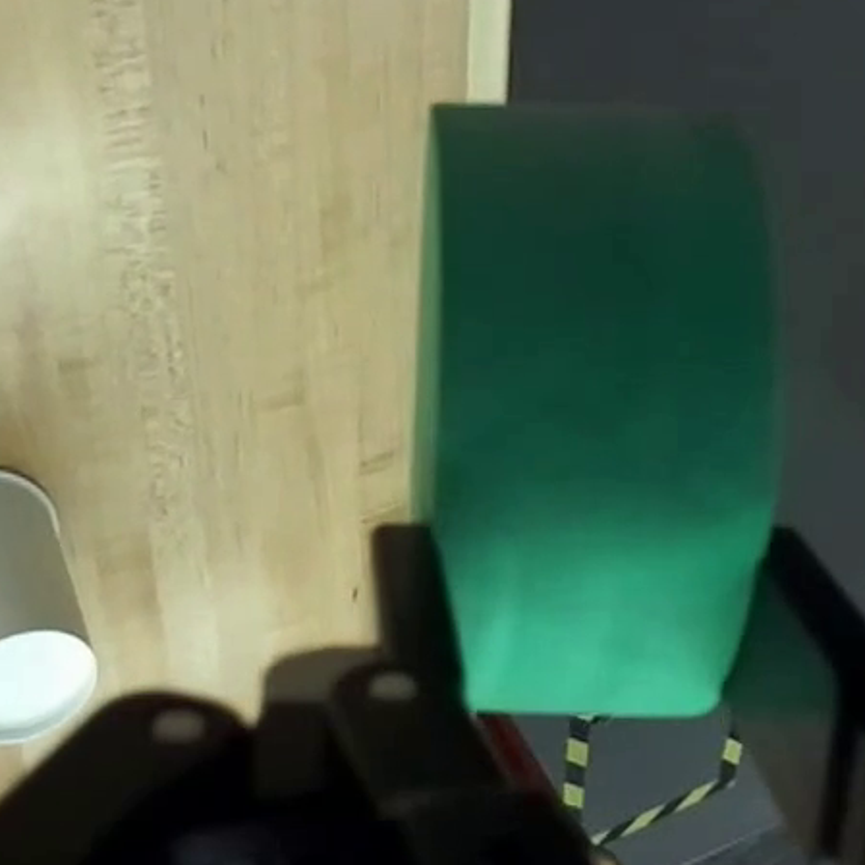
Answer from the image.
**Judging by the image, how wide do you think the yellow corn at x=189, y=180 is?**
This photo doesn't show any yellow corn.

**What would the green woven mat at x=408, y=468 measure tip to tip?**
I can't find the green woven mat in this picture.

